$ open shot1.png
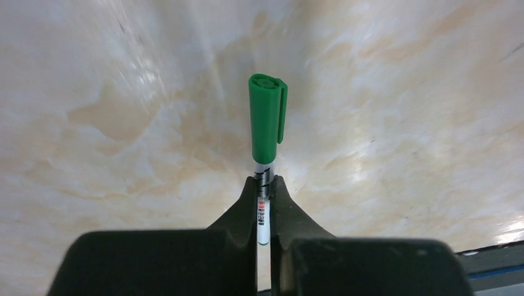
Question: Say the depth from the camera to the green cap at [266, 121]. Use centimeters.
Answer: approx. 10.3 cm

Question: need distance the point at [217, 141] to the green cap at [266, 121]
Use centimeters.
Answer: approx. 4.8 cm

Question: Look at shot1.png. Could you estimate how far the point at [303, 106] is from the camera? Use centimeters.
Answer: approx. 13.3 cm

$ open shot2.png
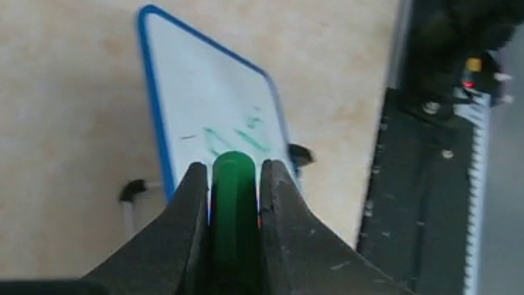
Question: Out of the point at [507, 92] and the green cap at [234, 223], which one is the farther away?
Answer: the point at [507, 92]

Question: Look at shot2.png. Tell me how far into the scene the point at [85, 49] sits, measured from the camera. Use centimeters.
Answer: approx. 53.3 cm

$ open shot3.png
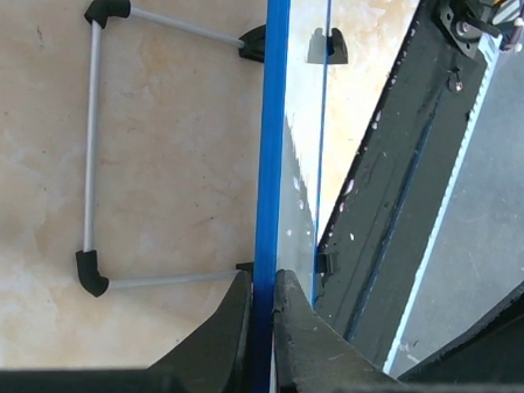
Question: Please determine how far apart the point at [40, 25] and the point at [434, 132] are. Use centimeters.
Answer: approx. 34.5 cm

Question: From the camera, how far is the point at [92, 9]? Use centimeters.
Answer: approx. 26.6 cm

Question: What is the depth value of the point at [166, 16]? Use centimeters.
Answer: approx. 29.4 cm

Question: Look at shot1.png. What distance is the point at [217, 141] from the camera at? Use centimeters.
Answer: approx. 14.2 cm

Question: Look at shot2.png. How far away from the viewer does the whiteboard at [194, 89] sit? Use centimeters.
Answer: approx. 40.3 cm

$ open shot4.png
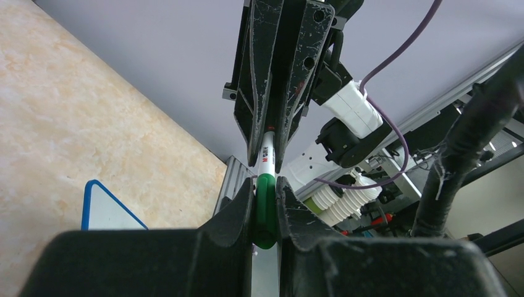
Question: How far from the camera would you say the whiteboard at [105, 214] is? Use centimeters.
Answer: approx. 33.5 cm

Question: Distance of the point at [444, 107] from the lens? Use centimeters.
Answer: approx. 86.7 cm

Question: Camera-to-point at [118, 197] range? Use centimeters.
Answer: approx. 52.6 cm

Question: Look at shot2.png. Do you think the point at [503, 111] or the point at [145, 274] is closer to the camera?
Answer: the point at [145, 274]

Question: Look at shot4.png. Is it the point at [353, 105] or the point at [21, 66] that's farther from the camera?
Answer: the point at [21, 66]

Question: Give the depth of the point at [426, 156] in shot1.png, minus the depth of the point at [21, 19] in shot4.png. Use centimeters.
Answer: -45.0 cm

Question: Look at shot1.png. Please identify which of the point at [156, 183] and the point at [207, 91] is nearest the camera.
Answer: the point at [207, 91]

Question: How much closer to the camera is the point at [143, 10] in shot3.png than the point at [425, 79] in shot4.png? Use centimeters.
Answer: 51.1 cm

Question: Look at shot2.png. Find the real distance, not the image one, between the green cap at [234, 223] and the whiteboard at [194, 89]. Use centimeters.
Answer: approx. 28.1 cm

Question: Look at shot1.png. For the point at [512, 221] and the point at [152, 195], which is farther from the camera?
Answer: the point at [512, 221]

